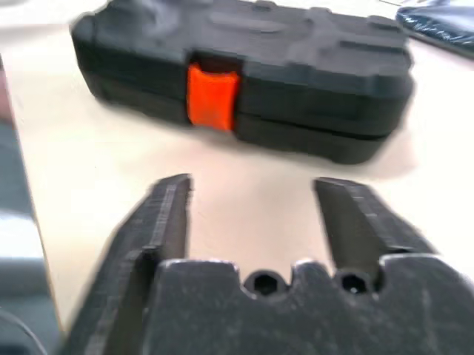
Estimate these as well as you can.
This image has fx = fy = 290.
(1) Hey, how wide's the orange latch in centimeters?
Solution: roughly 3.1 cm
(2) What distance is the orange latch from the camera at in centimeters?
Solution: roughly 18.2 cm
